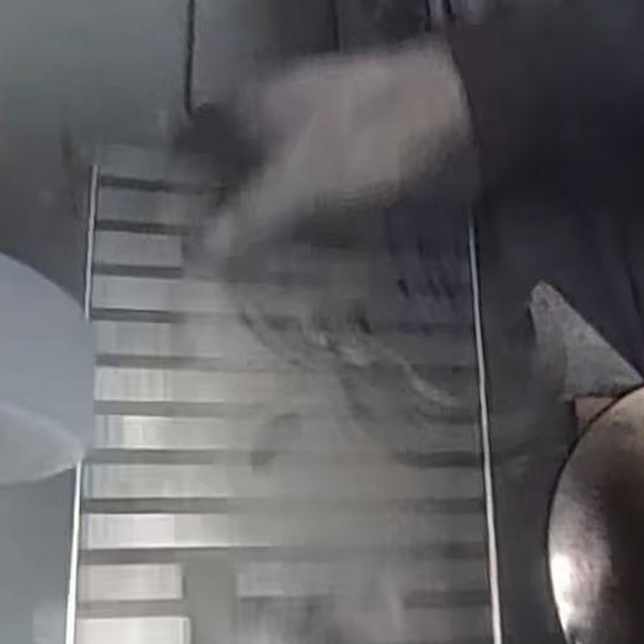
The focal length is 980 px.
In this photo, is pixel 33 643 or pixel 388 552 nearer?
pixel 388 552

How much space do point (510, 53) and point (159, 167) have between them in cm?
16.5

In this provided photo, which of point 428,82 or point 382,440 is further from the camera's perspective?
point 382,440

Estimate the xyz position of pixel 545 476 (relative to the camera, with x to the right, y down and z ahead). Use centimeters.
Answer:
(21.5, 14.8, 96.7)

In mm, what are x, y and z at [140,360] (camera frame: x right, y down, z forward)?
(-79, 17, 427)

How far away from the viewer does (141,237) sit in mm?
436

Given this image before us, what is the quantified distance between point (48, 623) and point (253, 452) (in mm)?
556

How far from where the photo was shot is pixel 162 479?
41.9 cm

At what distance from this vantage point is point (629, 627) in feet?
2.950

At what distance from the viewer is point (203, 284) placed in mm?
440

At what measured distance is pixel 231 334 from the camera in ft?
1.445

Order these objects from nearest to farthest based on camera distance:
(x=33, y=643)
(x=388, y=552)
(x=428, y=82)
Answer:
1. (x=428, y=82)
2. (x=388, y=552)
3. (x=33, y=643)

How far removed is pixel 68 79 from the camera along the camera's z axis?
115.8 cm

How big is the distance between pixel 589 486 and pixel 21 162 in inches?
25.89

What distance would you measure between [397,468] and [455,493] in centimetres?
2.9

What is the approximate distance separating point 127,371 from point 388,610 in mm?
153

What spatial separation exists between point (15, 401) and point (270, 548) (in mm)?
124

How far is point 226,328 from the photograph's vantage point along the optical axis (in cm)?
44.0

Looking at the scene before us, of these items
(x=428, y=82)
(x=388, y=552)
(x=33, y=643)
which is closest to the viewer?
(x=428, y=82)

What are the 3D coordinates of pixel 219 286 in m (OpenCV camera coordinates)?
(-0.046, -0.016, 0.442)

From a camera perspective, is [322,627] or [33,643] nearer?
[322,627]

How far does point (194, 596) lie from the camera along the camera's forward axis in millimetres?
413

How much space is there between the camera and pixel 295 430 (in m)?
0.438
